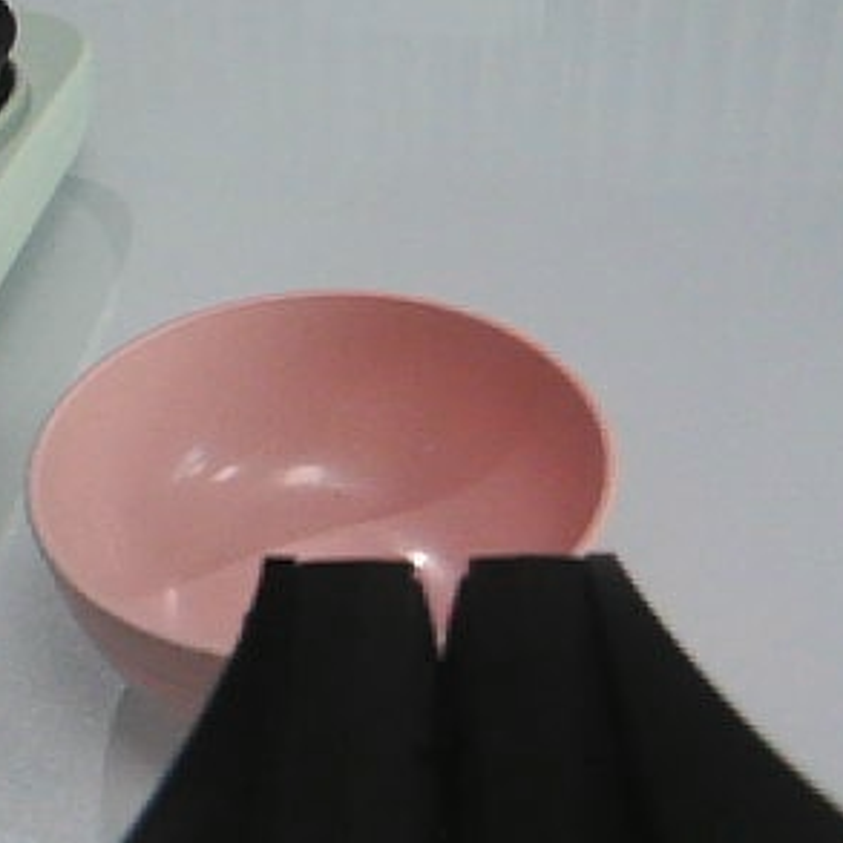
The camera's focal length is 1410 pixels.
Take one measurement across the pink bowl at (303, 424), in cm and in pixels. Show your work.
Actual size ≈ 13.2 cm
Edges: (48, 552), (581, 389)
Size in pixels = √((581 - 48)² + (552 - 389)²) = 557 px
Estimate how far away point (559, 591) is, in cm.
10.6
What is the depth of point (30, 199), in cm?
46.7
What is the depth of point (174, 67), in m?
0.67
